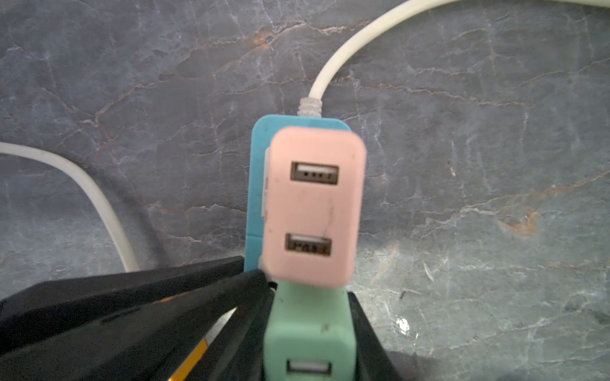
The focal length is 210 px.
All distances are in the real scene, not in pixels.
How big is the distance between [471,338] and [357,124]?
138 millimetres

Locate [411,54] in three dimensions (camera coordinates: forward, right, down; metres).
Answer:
(0.121, 0.058, -0.068)

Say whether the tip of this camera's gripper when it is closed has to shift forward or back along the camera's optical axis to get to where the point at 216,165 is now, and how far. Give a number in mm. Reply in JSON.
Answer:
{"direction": "forward", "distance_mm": 44}

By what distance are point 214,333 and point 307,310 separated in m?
0.119

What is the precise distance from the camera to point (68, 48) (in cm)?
14.4

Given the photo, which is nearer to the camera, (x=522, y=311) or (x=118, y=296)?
(x=118, y=296)

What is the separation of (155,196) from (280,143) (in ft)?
0.430

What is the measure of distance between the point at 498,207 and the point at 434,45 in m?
0.093

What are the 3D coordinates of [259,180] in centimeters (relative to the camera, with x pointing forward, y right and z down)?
(10.4, -2.3, -0.1)

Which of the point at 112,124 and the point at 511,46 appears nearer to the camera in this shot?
the point at 511,46

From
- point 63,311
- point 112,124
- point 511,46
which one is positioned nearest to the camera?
point 63,311

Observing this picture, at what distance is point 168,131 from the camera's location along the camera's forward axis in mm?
140

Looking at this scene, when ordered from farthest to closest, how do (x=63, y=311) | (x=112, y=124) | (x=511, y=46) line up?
(x=112, y=124) > (x=511, y=46) > (x=63, y=311)

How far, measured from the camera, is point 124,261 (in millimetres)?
134

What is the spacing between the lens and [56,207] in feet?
0.503

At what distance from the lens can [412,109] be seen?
0.123 metres

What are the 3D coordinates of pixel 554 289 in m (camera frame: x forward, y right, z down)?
(0.122, 0.140, 0.057)

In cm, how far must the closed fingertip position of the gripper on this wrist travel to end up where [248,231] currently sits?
4.2

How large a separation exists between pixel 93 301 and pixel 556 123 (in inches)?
8.83

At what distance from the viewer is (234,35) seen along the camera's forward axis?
131 mm

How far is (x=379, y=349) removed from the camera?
0.213 ft

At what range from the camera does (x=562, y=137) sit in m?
0.116

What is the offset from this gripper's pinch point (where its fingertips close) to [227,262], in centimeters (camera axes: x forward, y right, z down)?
(1.4, -3.9, -1.3)

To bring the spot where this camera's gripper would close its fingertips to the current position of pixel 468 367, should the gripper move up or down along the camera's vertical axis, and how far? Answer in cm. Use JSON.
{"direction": "down", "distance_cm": 5.4}

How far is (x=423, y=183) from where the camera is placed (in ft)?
0.411

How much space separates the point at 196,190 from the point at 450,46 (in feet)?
0.561

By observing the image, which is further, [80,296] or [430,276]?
[430,276]
